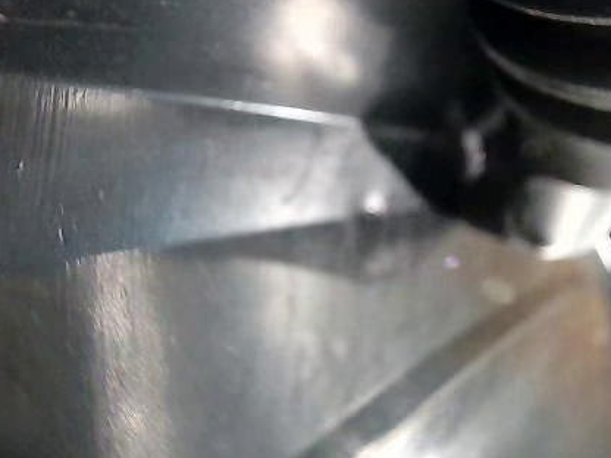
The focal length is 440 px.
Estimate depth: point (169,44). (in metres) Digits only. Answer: 0.083
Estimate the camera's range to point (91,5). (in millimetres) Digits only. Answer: 72
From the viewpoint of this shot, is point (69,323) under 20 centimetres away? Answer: Yes.
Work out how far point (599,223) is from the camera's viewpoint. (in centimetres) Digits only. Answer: 13.1
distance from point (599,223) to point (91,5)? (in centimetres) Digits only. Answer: 13.8
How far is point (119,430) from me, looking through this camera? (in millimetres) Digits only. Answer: 75
